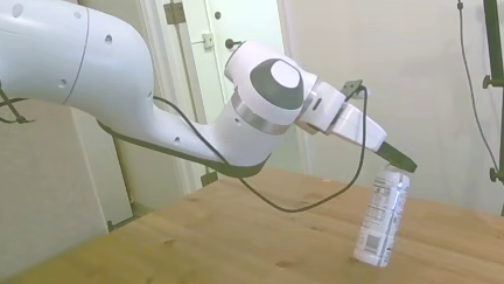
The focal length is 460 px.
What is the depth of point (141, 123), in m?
0.55
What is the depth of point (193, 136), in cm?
63.3
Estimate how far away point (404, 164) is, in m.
0.77
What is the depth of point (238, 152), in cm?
65.6
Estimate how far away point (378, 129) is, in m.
0.68
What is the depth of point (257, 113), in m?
0.63
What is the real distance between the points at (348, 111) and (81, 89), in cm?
35.5
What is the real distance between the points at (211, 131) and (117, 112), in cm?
17.2
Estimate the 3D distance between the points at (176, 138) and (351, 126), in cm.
24.5
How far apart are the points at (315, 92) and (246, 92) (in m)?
0.13
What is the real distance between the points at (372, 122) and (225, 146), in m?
0.22
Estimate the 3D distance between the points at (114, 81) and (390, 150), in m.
0.44
